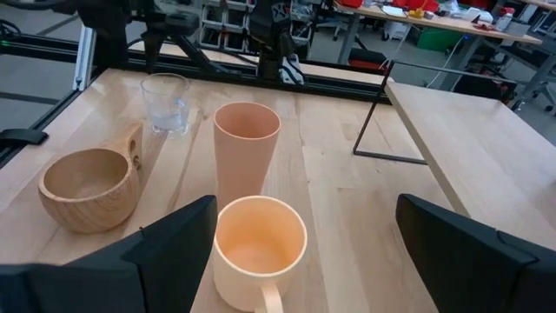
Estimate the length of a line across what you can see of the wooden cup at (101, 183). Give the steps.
Physical size ≈ 9.8 cm
Edges: (85, 150), (121, 222)
Size in the image = √((121 − 85)² + (222 − 150)²) = 80 px
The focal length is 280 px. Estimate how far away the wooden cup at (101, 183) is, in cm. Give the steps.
Distance from the camera = focal length × physical size ÷ size in the image = 280 × 9.8 ÷ 80 = 34.3 cm
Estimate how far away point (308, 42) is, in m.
2.25
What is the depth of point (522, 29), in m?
2.31
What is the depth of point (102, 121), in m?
0.48
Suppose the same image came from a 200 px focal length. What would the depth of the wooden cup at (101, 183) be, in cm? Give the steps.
Distance from the camera = focal length × physical size ÷ size in the image = 200 × 9.8 ÷ 80 = 24.5 cm
